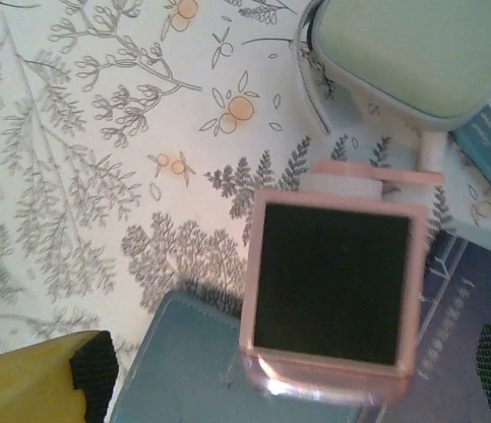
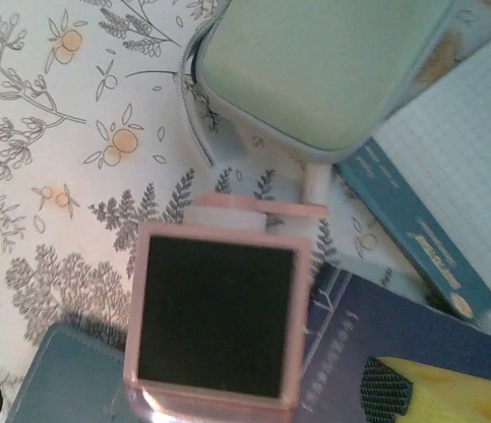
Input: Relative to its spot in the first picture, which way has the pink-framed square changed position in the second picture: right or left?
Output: left
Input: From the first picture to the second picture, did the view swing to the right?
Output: yes
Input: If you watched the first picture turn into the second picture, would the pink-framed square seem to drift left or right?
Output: left
